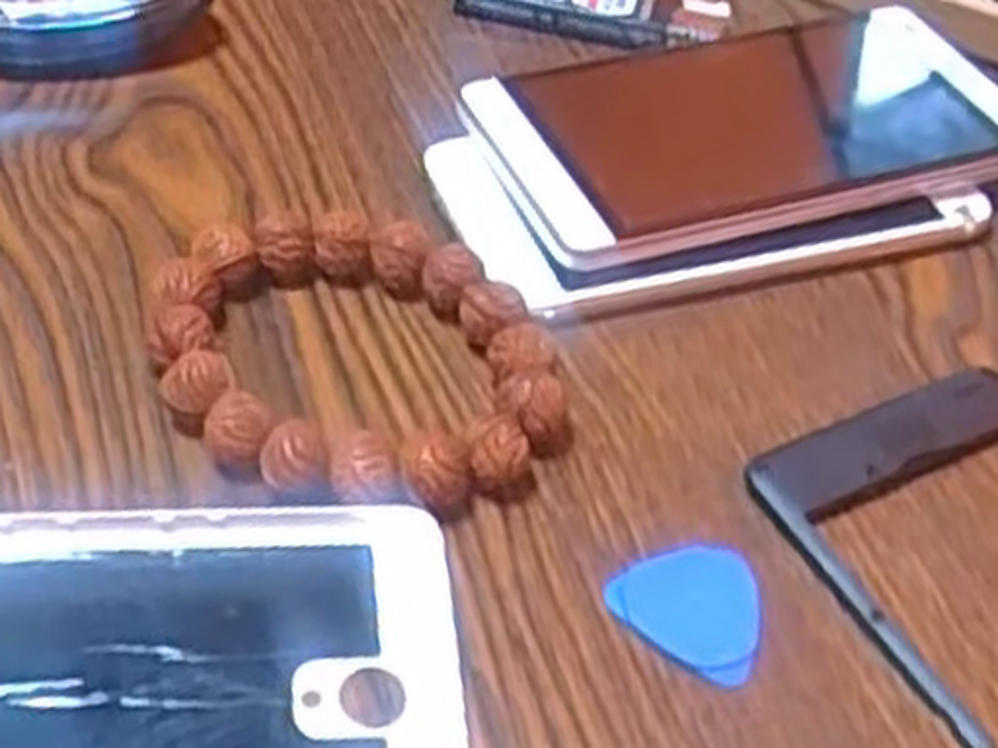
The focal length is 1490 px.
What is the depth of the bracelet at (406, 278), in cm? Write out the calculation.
Endpoints: (147, 326), (568, 393)
Actual size ≈ 9.3 cm
Size in the image = √((568 − 147)² + (393 − 326)²) = 426 px
Depth = focal length × actual size ÷ size in the image = 1490 × 9.3 ÷ 426 = 32.5 cm
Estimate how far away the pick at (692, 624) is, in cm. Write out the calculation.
Endpoints: (604, 605), (763, 606)
Actual size ≈ 3.1 cm
Size in the image = √((763 − 604)² + (606 − 605)²) = 159 px
Depth = focal length × actual size ÷ size in the image = 1490 × 3.1 ÷ 159 = 29.1 cm
